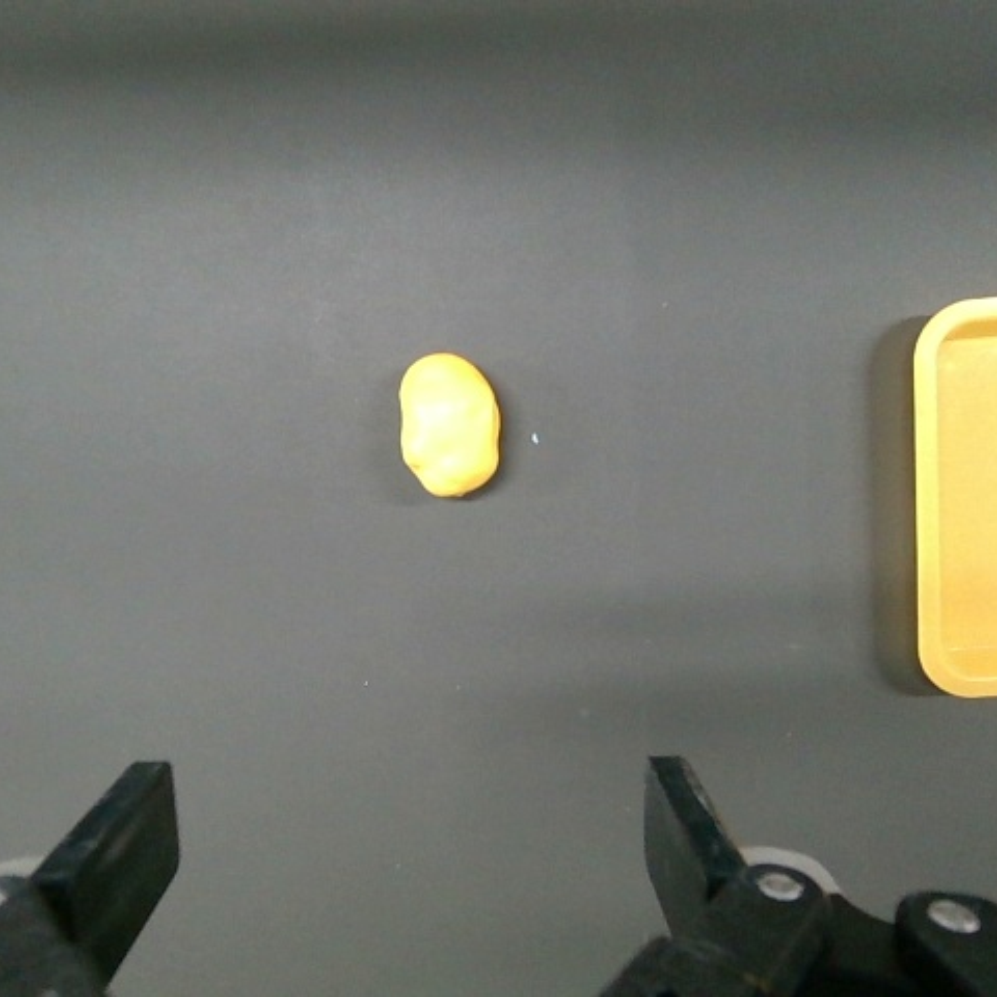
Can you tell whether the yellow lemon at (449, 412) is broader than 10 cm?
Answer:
no
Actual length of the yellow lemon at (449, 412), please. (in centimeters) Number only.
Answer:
9.2
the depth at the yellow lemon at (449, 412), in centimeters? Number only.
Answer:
51.4
